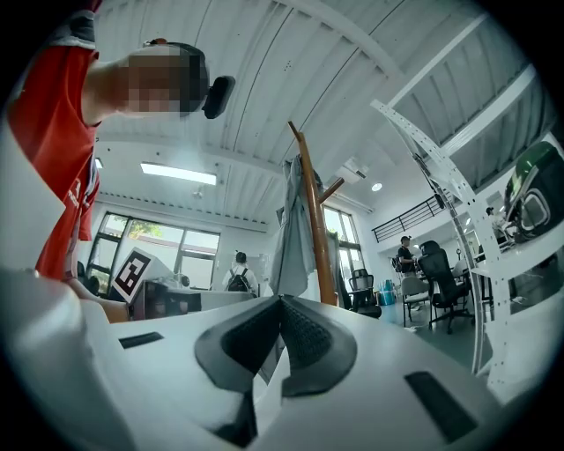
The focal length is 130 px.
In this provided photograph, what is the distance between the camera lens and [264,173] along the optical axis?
6.188 ft

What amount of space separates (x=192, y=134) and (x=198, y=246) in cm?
242.0

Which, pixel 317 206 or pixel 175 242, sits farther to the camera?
pixel 175 242

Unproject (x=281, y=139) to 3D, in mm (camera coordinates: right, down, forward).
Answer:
(-30, -1161, 1583)

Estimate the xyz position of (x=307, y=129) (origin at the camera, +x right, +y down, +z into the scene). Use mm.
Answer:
(298, -1253, 1465)

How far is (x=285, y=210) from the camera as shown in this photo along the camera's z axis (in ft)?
1.070

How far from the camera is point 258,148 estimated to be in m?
1.682

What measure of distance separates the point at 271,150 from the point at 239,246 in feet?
7.431

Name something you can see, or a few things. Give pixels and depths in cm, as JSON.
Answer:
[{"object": "coat rack", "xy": [313, 219], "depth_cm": 32.3}]

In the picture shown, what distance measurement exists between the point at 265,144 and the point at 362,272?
2930 mm

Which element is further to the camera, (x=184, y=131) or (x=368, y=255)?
(x=368, y=255)

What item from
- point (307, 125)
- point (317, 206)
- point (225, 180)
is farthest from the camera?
point (225, 180)

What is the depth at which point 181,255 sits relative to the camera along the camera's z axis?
2599mm

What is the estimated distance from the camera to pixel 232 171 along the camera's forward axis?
78.26 inches

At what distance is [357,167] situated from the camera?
4136 millimetres

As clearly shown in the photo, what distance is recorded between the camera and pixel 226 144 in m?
1.563

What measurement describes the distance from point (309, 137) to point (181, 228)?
10.996 feet

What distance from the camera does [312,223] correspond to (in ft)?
1.055
